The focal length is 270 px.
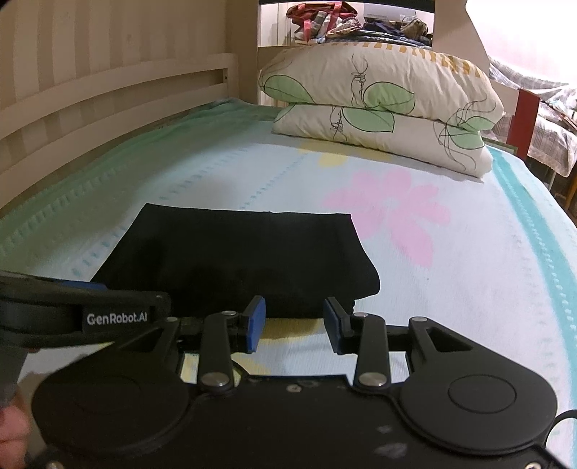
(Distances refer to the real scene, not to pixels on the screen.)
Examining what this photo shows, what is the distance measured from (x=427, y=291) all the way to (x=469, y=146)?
0.485 meters

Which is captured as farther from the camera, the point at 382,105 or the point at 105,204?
the point at 382,105

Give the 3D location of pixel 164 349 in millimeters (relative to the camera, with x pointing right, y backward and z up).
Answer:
(-38, -66, -31)

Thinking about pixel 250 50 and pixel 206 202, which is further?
pixel 250 50

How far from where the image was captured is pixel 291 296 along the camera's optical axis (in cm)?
27.0

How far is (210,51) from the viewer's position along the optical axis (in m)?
0.945

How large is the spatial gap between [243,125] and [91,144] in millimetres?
504

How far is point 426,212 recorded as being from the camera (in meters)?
0.437

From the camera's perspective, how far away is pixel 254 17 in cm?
90.6

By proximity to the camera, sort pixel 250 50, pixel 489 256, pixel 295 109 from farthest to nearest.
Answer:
pixel 250 50 > pixel 295 109 > pixel 489 256

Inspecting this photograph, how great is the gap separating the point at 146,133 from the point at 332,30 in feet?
4.131

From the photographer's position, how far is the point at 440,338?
76 millimetres

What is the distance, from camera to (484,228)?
0.401 metres

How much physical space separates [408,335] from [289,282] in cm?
21.0

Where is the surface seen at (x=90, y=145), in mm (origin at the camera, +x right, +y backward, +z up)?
(-557, -534, 259)

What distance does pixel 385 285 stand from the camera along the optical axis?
0.302 meters

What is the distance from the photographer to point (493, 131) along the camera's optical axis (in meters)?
1.087

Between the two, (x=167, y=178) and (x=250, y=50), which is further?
(x=250, y=50)

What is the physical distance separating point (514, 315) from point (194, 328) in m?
0.363

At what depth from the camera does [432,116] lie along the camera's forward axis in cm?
56.3

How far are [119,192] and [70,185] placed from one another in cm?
17.8

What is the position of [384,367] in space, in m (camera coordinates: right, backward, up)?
(0.023, -0.060, -0.032)

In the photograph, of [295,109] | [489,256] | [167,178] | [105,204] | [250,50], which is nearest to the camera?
[489,256]
